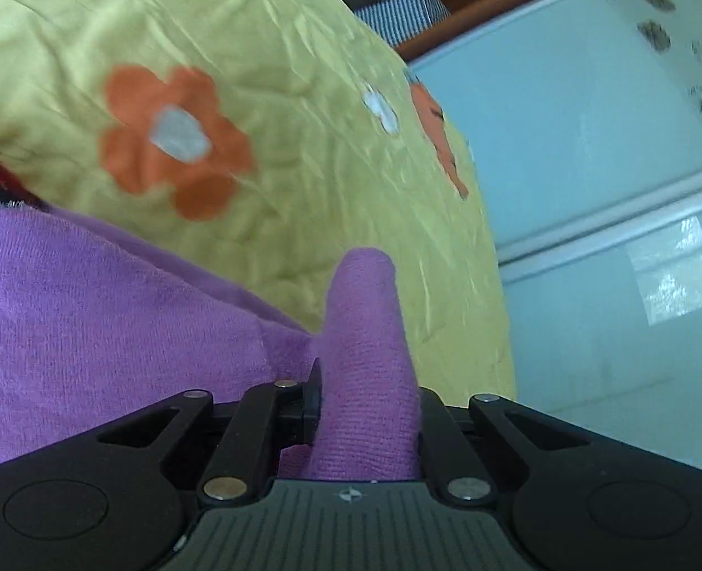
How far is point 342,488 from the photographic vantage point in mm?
63

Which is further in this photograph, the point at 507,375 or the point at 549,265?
the point at 549,265

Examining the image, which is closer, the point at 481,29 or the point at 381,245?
the point at 381,245

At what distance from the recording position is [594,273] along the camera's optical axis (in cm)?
71.2

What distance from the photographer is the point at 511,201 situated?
89.9cm

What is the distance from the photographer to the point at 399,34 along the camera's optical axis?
52.09 inches

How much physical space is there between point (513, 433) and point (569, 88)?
42.39 inches

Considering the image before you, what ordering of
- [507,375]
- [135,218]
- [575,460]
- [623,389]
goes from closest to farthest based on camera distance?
[575,460] < [135,218] < [507,375] < [623,389]

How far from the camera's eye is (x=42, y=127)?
127 mm

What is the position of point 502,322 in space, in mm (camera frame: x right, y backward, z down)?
(199, -519, 50)

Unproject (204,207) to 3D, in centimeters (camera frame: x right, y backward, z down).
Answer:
(-7.2, -19.2, -3.8)

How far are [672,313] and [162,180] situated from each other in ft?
2.64

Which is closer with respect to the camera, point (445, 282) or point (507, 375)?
point (445, 282)

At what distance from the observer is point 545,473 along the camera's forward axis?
0.06 meters

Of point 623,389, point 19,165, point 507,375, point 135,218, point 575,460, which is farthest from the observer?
point 623,389

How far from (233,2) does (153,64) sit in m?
0.12

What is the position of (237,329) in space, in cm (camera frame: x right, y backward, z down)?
(-4.5, -16.2, 1.8)

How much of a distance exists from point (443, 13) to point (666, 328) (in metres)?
1.31

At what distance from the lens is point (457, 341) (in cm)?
38.6

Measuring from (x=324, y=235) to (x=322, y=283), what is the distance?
0.03 meters

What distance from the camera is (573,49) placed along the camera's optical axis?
0.87 m

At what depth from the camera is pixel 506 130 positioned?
3.141 feet

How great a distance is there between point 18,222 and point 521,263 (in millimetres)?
852
